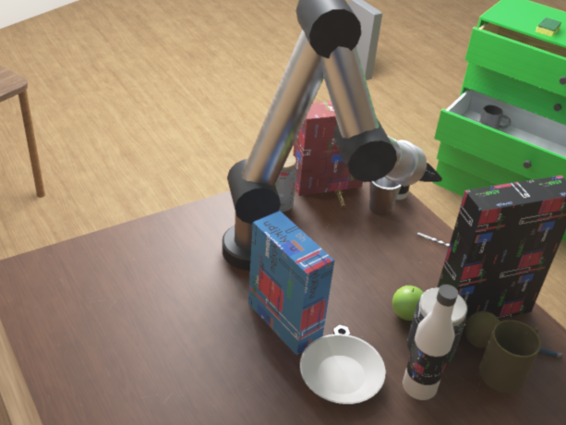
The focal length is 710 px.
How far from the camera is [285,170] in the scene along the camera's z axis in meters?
1.475

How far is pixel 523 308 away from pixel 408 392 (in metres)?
0.318

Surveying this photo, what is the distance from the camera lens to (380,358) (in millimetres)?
1227

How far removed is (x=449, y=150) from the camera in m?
2.614

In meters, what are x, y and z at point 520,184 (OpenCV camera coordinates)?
(0.406, -0.048, 1.190)

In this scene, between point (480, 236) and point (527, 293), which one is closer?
point (480, 236)

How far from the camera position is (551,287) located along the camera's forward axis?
7.780ft

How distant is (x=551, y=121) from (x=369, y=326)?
1567 mm

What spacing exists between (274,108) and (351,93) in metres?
0.145

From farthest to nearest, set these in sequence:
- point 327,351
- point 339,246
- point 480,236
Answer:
point 339,246
point 327,351
point 480,236

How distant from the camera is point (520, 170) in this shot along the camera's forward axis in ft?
7.828

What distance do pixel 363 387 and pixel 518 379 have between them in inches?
10.45

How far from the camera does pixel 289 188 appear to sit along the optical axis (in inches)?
59.43

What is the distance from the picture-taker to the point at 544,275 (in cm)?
130.1

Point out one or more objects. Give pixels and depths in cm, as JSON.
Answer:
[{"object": "box", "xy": [289, 281], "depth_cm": 117.6}, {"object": "cup", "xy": [382, 196], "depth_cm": 152.2}, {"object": "ball", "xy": [480, 328], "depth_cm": 124.9}]

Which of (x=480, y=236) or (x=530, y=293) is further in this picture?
(x=530, y=293)

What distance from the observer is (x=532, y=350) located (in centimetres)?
120.9

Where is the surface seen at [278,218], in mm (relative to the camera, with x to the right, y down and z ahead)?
(-8, 10, 1220)
